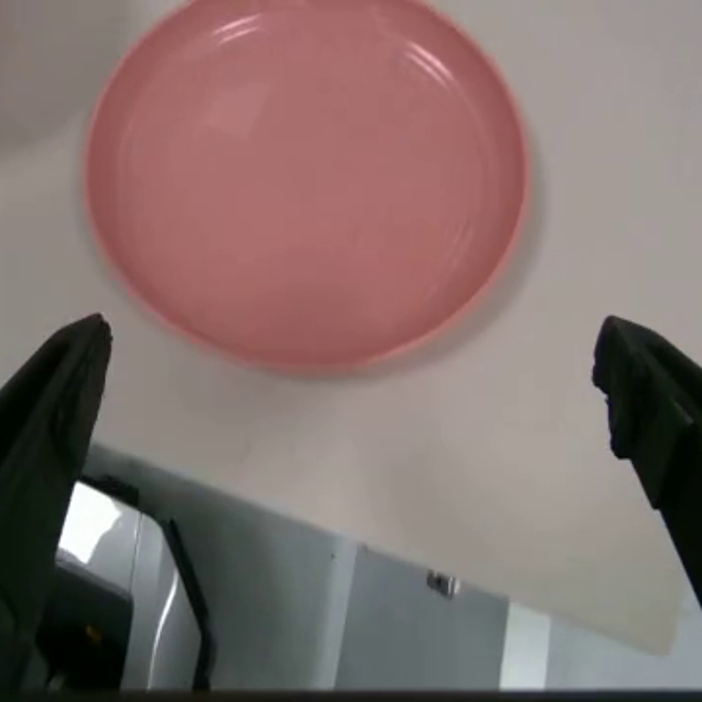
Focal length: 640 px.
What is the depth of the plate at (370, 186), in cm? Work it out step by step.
True size ≈ 16.6 cm
Edges: (86, 186), (527, 186)
Size in the image = 527 − 86 = 441 px
Depth = focal length × true size ÷ size in the image = 640 × 16.6 ÷ 441 = 24.1 cm
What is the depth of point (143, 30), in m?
0.270
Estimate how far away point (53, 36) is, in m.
0.270
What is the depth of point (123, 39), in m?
0.269
